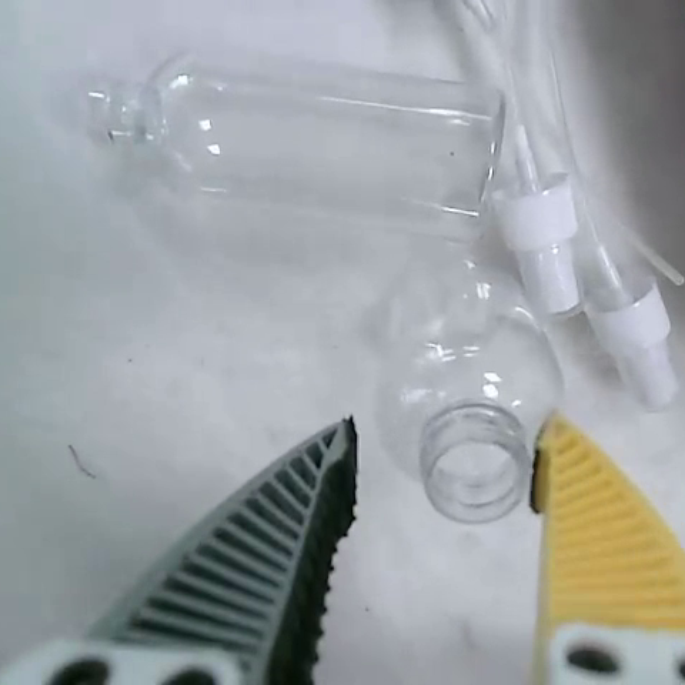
### How about the bottle near (x=388, y=149), does it exceed 2 cm across? Write 1 for yes and 0 for no.
1

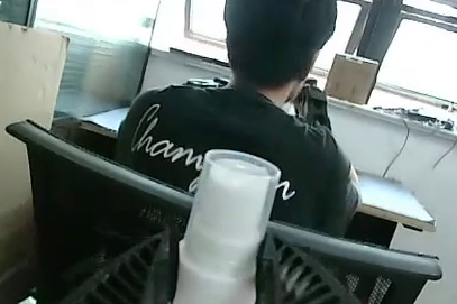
### How about the cardboard box near (x=353, y=75), does it exceed 7 cm across? Write 1 for yes and 0 for no.
1

